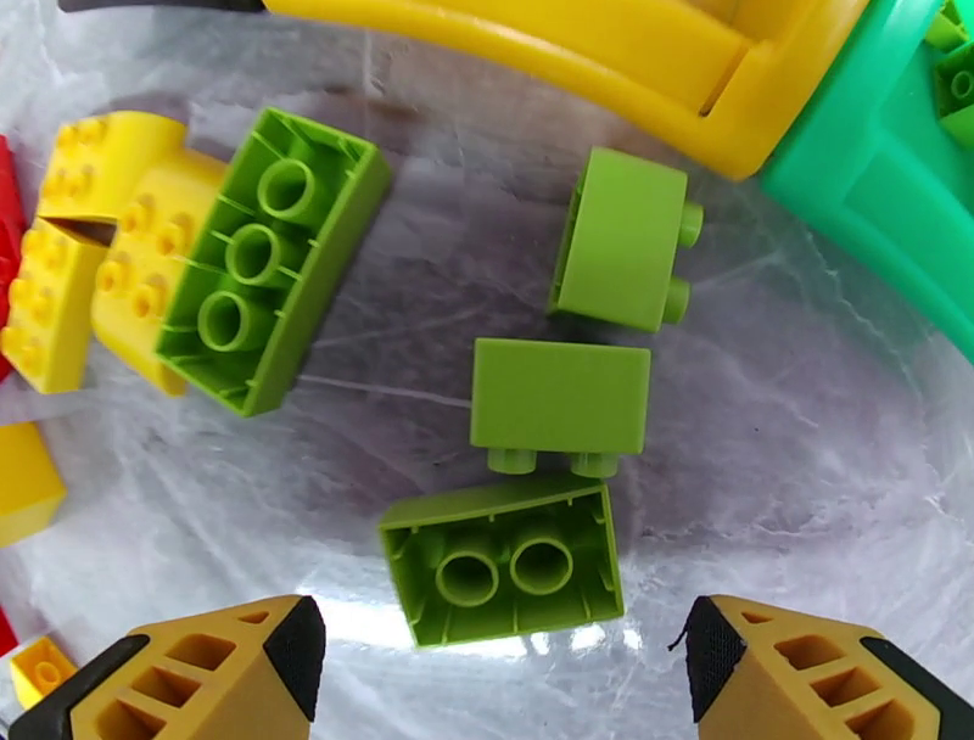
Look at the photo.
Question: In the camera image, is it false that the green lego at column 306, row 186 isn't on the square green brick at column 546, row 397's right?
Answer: no

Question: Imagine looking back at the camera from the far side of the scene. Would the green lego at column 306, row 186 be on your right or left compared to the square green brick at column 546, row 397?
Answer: right

